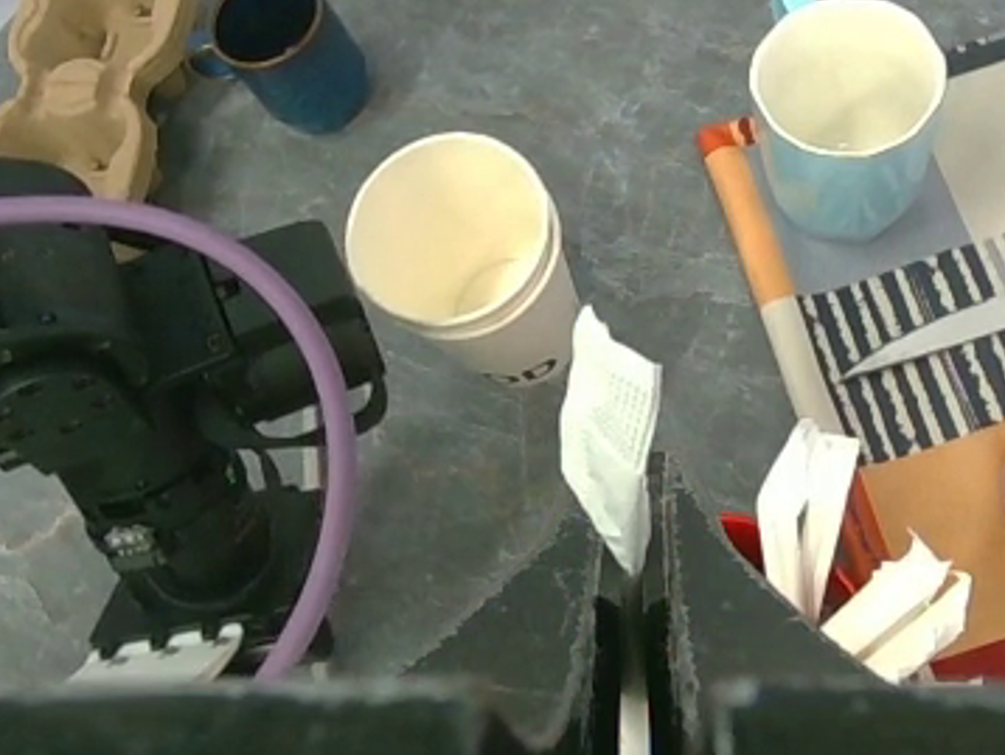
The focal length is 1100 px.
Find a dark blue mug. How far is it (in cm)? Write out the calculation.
Location: (276, 37)
Edge pixels: (219, 3), (368, 94)
Apparent size = sqrt((368 - 219)^2 + (94 - 3)^2) = 175 px
Actual size: about 9.1 cm
Distance from the camera = focal length * actual size / apparent size = 1100 * 9.1 / 175 = 57.2 cm
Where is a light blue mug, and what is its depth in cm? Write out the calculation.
Location: (849, 71)
Edge pixels: (809, 231), (869, 0)
Apparent size = sqrt((869 - 809)^2 + (231 - 0)^2) = 239 px
Actual size: about 11.3 cm
Distance from the camera = focal length * actual size / apparent size = 1100 * 11.3 / 239 = 52.0 cm
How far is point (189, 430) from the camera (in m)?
0.37
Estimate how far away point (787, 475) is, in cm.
33.9
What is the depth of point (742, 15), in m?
0.63
